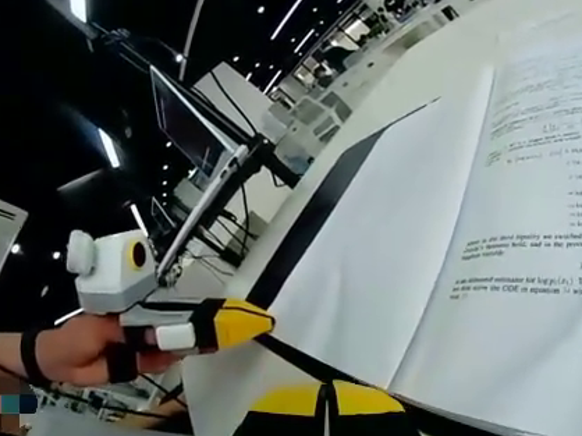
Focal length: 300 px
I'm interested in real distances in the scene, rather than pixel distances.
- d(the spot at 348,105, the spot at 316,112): 0.51 metres.
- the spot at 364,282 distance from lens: 0.17 metres.
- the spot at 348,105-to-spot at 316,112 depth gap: 0.42 metres.
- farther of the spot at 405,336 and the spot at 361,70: The spot at 361,70.
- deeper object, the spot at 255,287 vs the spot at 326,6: The spot at 326,6.
